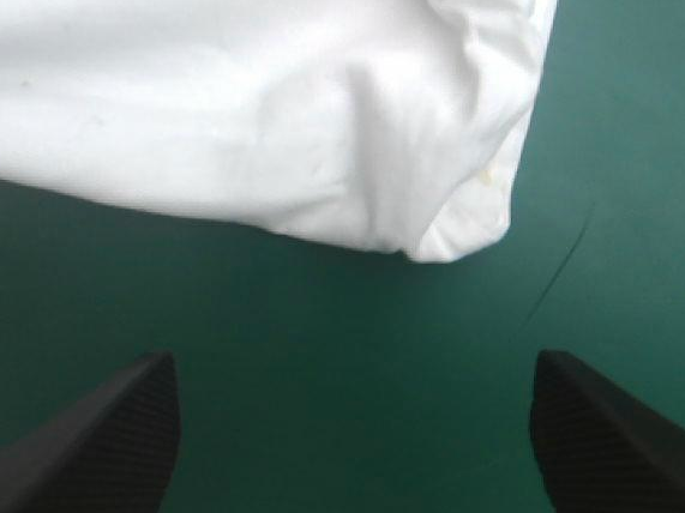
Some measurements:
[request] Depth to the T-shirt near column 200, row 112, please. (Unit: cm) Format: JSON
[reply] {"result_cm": 16.4}
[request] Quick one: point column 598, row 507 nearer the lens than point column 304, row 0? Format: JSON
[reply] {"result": true}
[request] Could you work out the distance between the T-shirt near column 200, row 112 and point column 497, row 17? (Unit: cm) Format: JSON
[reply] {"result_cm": 8.5}
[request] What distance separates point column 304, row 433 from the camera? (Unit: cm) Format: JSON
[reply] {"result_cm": 19.9}
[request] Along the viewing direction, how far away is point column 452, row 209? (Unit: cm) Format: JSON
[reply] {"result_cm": 17.0}
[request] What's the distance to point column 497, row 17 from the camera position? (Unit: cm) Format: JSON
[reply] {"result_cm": 16.1}
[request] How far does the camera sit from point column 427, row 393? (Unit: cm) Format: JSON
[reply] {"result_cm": 19.6}
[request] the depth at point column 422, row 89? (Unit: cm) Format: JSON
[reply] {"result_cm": 16.6}
